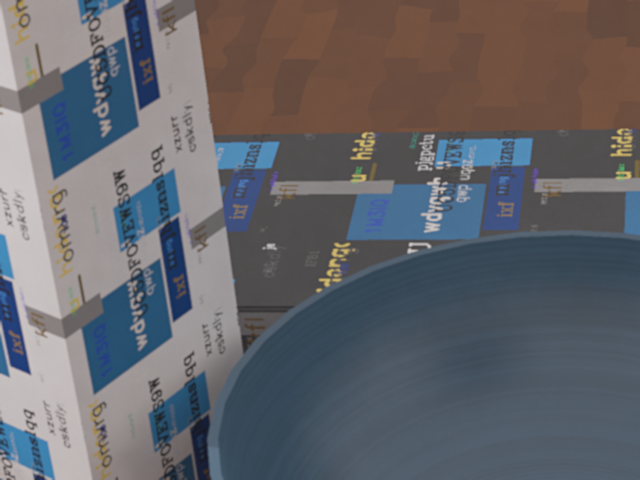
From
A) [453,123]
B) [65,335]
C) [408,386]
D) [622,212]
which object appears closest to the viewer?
[65,335]

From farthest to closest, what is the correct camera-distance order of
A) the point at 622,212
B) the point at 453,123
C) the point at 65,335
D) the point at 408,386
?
the point at 453,123 > the point at 622,212 > the point at 408,386 > the point at 65,335

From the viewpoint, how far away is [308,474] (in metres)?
0.629

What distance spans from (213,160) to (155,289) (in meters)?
0.041

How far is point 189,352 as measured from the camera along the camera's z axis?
616 mm

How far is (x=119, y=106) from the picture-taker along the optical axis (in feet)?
1.844

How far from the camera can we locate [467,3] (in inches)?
37.99

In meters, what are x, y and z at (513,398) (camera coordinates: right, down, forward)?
(0.062, 0.051, 0.665)

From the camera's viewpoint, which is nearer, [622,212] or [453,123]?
[622,212]

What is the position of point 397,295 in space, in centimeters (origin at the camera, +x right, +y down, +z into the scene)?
(2.5, 1.8, 65.8)

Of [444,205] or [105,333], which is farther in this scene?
[444,205]

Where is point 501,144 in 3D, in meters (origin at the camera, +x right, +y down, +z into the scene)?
(0.070, -0.037, 0.795)

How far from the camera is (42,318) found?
57.2 cm

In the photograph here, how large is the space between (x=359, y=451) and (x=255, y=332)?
0.088 metres

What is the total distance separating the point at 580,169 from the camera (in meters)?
0.773

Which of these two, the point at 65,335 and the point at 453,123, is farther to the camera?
the point at 453,123

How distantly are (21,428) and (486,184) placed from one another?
9.24 inches

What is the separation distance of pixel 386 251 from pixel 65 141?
0.211 m

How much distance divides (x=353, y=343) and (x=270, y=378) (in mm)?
37

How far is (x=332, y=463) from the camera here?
25.09 inches

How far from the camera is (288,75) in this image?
919 mm

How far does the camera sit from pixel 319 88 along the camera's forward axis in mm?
905

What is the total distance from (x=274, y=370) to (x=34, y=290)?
0.093 metres
